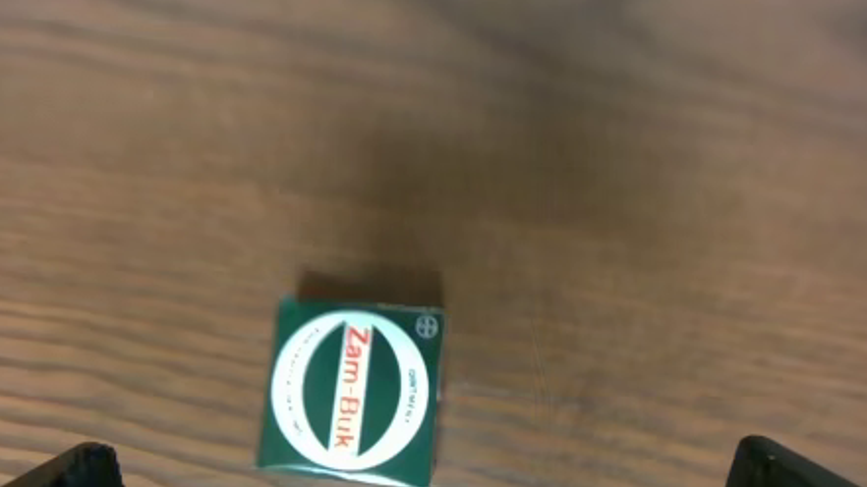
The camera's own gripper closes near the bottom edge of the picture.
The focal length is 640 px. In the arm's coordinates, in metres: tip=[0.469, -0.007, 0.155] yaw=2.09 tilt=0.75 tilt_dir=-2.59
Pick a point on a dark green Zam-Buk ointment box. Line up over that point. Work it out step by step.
Dark green Zam-Buk ointment box: pixel (354, 378)
Going straight down, the gripper lands at: (419, 454)
Gap right in the picture ≈ -0.023 m
Gap up in the picture ≈ 0.027 m
Picture right, in the arm's axes = (cos(yaw), sin(yaw)) = (cos(2.09), sin(2.09)) = (-0.496, 0.868)
Picture up, in the arm's axes = (-sin(yaw), cos(yaw)) = (-0.868, -0.496)
Move = gap right * picture right + gap up * picture up = -0.023 * (-0.496, 0.868) + 0.027 * (-0.868, -0.496) = (-0.012, -0.033) m
New position = tip + move = (0.469, -0.007) + (-0.012, -0.033) = (0.457, -0.040) m
Length of the move = sqrt((-0.012)^2 + (-0.033)^2) = 0.035 m
Lined up to begin with (within 0.02 m)? 0.035 >= 0.02, so no
